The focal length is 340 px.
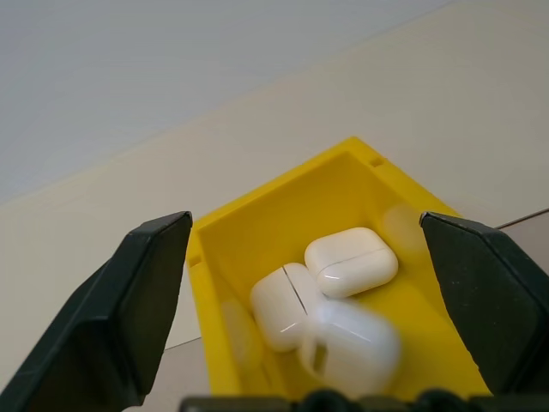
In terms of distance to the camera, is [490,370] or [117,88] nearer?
[490,370]

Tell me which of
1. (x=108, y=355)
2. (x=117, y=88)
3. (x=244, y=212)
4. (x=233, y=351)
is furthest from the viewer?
(x=117, y=88)

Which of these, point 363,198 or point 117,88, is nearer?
point 363,198

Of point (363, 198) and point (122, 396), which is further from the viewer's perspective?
point (363, 198)

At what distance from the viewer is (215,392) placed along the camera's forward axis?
0.398ft

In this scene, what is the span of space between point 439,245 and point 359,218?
0.120 metres

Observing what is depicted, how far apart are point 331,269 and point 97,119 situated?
1.486 ft

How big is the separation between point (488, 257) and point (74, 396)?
0.276 ft

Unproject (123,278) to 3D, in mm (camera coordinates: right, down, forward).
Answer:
(-28, 14, 63)

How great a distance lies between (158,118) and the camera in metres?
0.506

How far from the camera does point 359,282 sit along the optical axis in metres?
0.191

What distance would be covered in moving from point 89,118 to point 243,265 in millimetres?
421

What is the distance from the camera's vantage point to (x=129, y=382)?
2.61 inches

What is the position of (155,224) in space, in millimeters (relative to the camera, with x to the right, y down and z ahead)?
(-30, 5, 85)

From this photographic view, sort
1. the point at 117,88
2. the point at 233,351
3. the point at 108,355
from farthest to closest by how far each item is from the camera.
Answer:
the point at 117,88, the point at 233,351, the point at 108,355

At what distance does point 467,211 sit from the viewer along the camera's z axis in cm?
22.2

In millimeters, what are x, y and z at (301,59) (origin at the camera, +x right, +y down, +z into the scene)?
(40, -214, 489)

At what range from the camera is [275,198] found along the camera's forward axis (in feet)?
0.639

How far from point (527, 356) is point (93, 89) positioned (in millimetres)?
545

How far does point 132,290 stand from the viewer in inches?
2.47

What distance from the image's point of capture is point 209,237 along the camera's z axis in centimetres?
19.1

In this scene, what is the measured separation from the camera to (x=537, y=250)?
0.615 feet

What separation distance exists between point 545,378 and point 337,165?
14.4 cm
